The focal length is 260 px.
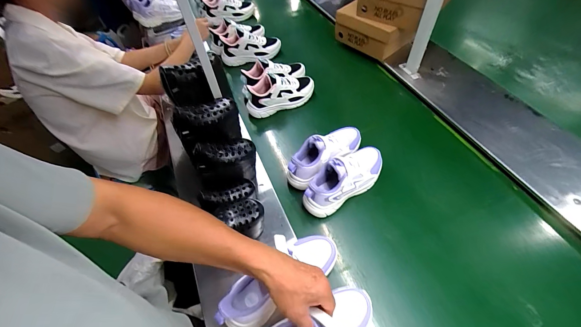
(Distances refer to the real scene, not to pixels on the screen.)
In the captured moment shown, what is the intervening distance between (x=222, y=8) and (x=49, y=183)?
52.07 inches

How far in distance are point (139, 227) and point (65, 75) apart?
2.216 feet

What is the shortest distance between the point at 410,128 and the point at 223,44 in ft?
2.542

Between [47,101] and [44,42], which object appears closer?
[44,42]

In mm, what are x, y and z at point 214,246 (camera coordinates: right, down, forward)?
(-98, 108, 336)

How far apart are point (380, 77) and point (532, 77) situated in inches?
67.50

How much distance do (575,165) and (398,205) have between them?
0.451 meters

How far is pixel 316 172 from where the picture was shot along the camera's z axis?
2.173 feet

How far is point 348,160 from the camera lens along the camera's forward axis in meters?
0.655

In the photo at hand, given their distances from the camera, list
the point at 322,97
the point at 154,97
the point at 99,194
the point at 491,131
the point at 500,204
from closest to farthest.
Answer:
the point at 99,194 < the point at 500,204 < the point at 491,131 < the point at 322,97 < the point at 154,97

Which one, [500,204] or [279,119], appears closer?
[500,204]

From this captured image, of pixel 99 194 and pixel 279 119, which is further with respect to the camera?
pixel 279 119

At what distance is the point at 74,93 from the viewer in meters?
0.761

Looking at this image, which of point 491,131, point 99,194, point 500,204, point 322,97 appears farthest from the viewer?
point 322,97

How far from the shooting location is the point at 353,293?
1.588 feet

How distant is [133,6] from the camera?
1258 mm

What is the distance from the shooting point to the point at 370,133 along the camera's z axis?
831 millimetres

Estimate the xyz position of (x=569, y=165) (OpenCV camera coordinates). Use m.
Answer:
(0.695, 0.005, 0.648)

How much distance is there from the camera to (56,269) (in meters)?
0.228

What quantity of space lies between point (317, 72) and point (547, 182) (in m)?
0.752

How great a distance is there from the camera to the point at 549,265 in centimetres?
54.7

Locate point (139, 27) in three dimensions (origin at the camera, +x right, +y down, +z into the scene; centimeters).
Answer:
(-125.3, -112.8, 216.2)

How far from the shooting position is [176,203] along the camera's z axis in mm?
346
